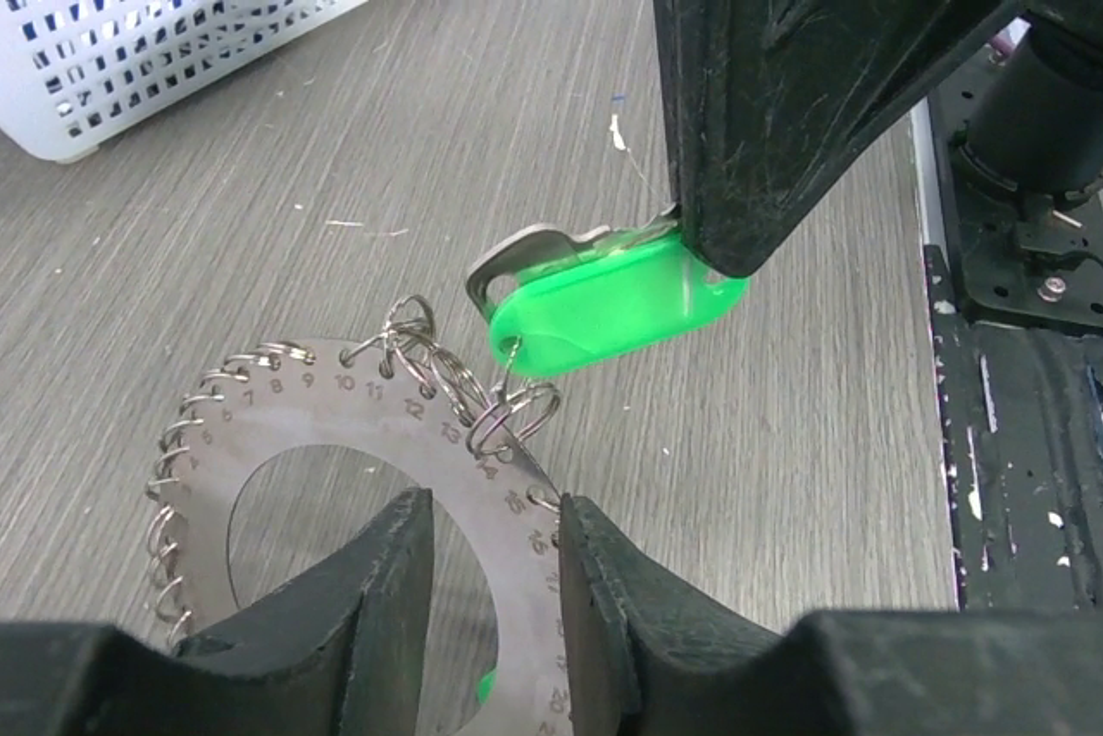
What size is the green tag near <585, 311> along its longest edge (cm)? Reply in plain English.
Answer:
It comes to about 3.9 centimetres.
